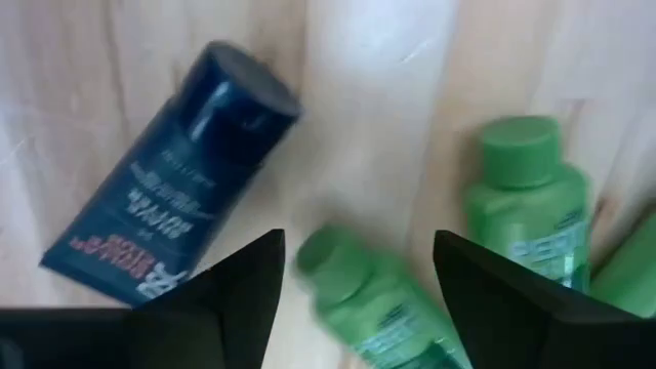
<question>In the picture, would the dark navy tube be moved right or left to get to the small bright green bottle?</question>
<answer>right</answer>
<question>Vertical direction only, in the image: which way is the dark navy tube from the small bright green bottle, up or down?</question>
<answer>up</answer>
